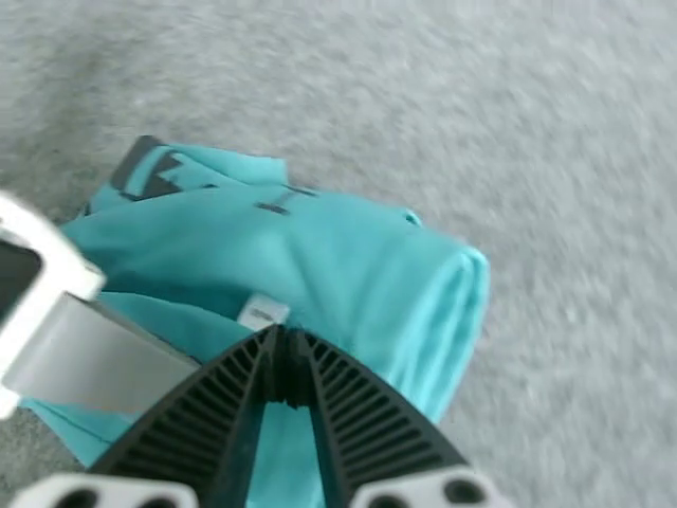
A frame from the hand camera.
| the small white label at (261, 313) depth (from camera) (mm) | 155 |
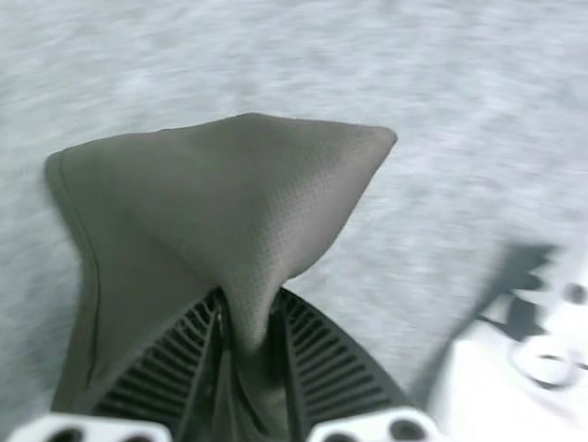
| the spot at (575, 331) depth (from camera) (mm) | 215 |
